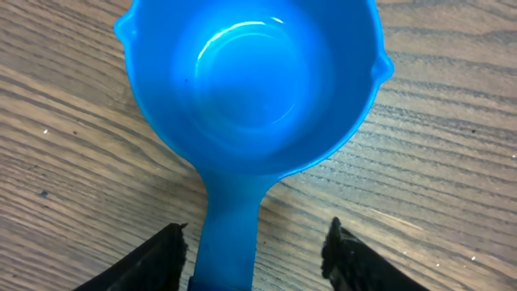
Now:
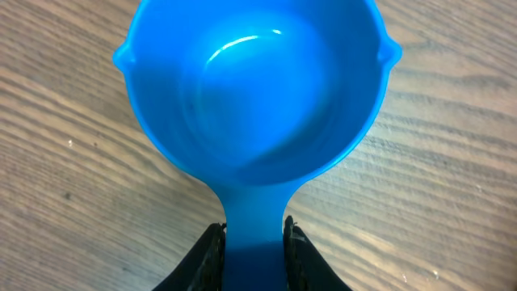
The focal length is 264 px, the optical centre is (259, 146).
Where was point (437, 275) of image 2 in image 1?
[474, 260]
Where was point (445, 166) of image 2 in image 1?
[473, 134]
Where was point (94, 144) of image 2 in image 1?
[73, 132]
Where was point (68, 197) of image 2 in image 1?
[44, 196]
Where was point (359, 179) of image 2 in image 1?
[379, 156]
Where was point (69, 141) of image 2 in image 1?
[45, 130]
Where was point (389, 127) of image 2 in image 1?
[407, 94]
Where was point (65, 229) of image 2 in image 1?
[43, 234]
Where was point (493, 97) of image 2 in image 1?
out of view
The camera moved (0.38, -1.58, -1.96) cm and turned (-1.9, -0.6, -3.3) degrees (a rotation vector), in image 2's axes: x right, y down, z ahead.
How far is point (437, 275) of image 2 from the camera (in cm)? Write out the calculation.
Match in image 1: (474, 260)
Lens distortion: small
Corrected for the turn = (474, 260) rotated by (1.9, 0.6, 3.3) degrees = (469, 263)
Shift in x = 469 - 437 = 32 px
Pixels from centre = 469 - 259 = 210 px
Depth = (focal length * move right - pixels from centre * move ahead) / shift = (264 * 0.38 - 210 * (-1.96)) / 32 = (100.32 - (-411.6)) / 32 = 511.92 / 32 = 16.0 cm
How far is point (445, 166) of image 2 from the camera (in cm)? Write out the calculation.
Match in image 1: (473, 134)
Lens distortion: small
Corrected for the turn = (473, 134) rotated by (1.9, 0.6, 3.3) degrees = (478, 138)
Shift in x = 478 - 445 = 33 px
Pixels from centre = 478 - 259 = 219 px
Depth = (focal length * move right - pixels from centre * move ahead) / shift = (264 * 0.38 - 219 * (-1.96)) / 33 = (100.32 - (-429.24)) / 33 = 529.56 / 33 = 16.0 cm
